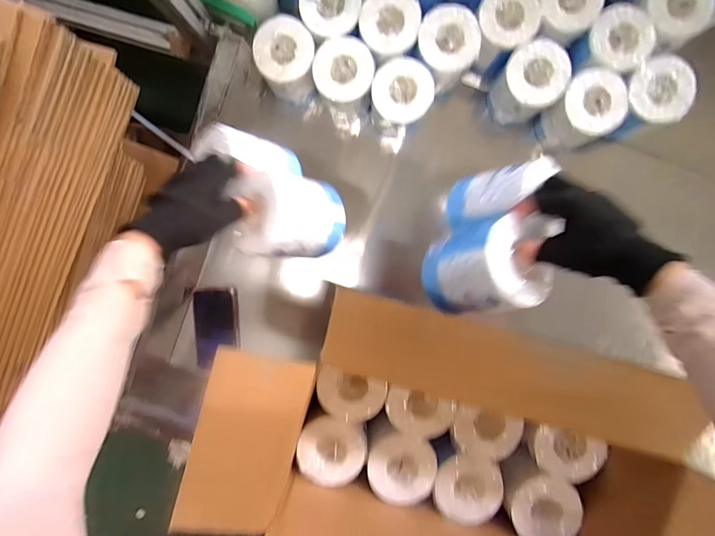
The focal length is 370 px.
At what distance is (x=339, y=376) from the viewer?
1.674 feet

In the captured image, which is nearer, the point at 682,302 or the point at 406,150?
the point at 682,302

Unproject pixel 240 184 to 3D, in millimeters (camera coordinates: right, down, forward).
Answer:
(-128, -92, 409)

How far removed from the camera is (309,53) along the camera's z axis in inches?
22.97

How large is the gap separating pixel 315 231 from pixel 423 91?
0.313 m

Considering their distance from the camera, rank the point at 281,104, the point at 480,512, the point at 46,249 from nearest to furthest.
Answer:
the point at 46,249 → the point at 480,512 → the point at 281,104

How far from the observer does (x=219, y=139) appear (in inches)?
17.37

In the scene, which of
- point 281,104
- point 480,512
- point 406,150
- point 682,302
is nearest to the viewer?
point 682,302

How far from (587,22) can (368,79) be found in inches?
13.40

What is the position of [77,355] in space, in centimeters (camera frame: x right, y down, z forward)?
(-22.5, 7.1, 30.1)

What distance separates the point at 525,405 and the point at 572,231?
10.11 inches

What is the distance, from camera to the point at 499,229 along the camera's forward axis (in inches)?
14.53

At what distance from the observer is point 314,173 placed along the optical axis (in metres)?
0.790

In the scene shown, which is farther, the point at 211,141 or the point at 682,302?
the point at 211,141

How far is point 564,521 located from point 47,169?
2.527 ft

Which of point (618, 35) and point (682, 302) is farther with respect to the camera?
point (618, 35)

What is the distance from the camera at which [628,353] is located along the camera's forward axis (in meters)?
0.373

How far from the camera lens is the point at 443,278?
41.7cm

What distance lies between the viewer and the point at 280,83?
59.3 centimetres

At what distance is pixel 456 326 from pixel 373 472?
23.6cm

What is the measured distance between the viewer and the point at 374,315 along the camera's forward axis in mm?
622

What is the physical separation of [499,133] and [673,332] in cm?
53.7

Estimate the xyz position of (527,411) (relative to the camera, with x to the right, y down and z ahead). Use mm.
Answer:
(224, 188, 491)
